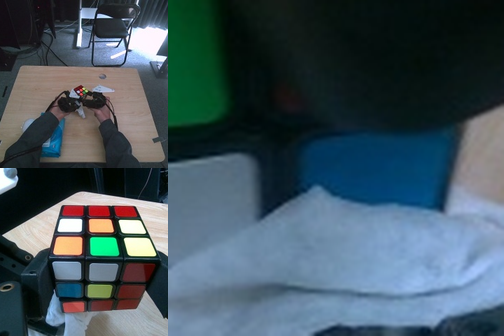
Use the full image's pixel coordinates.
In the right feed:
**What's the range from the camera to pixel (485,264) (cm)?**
I'd estimate 10.1 cm.

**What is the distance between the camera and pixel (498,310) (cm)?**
I'd estimate 9.8 cm.

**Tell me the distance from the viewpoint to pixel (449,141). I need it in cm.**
Roughly 6.2 cm from the viewpoint.

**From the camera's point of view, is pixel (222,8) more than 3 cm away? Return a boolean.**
true

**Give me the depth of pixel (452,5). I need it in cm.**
The camera is 3.9 cm from pixel (452,5).

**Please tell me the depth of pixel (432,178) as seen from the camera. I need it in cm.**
Estimated at 6.4 cm.

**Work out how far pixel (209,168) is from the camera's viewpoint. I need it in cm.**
About 5.4 cm.

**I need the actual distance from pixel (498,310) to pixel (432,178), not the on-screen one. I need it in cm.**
Approximately 4.1 cm.

